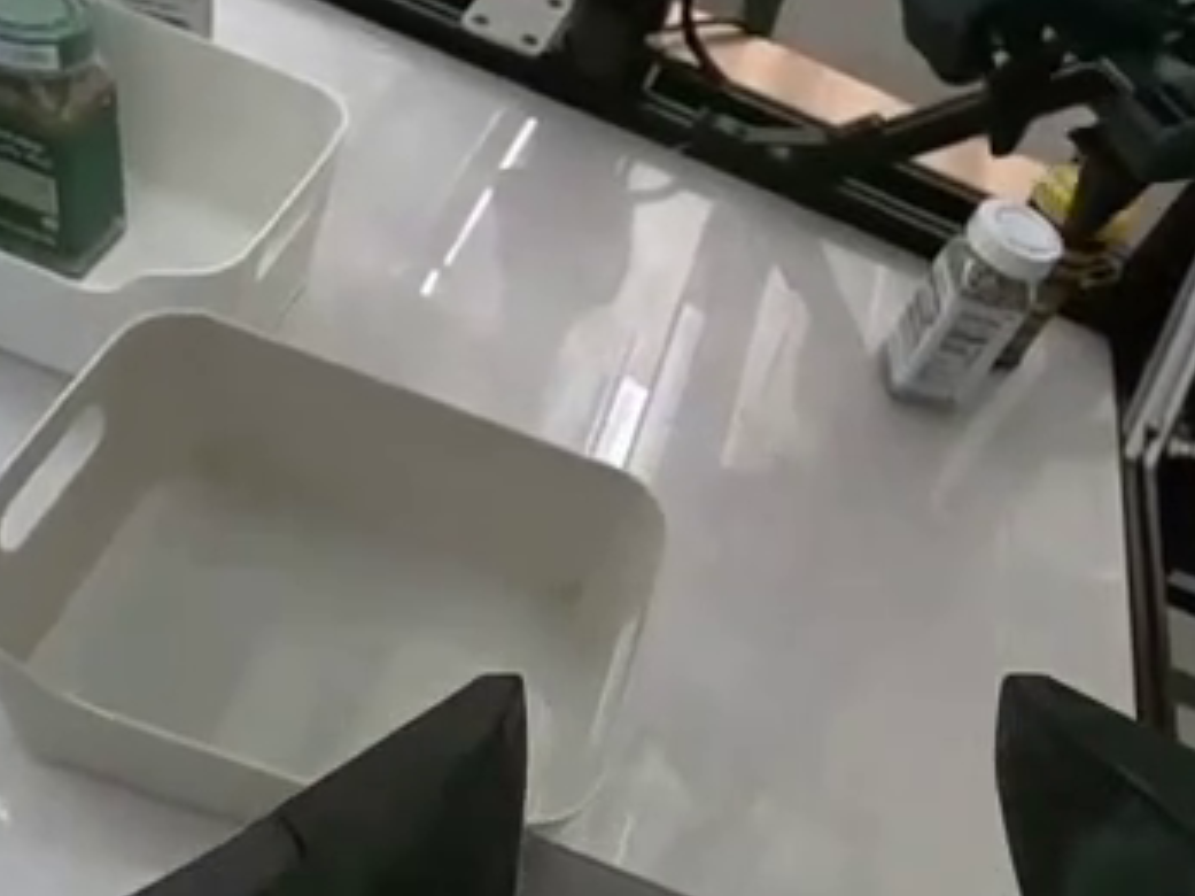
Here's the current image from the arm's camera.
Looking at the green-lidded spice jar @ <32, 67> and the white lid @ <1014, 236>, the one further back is the white lid.
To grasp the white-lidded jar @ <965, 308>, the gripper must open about 5.1 cm.
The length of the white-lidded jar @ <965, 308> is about 10.9 cm.
